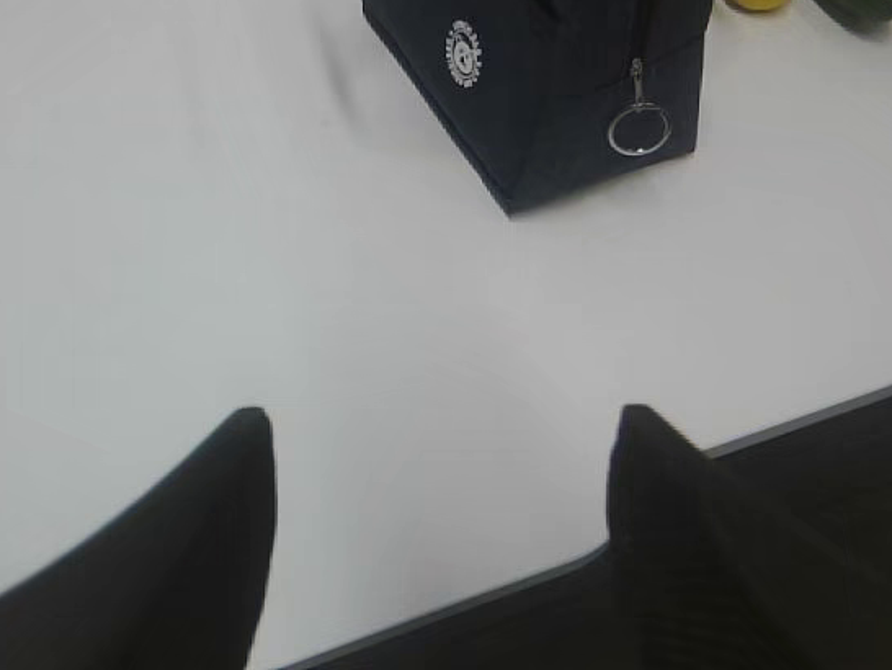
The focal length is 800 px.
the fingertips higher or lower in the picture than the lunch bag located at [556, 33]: Lower
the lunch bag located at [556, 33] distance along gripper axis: 0.254 meters
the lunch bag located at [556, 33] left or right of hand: Right
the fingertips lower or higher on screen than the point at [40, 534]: Higher
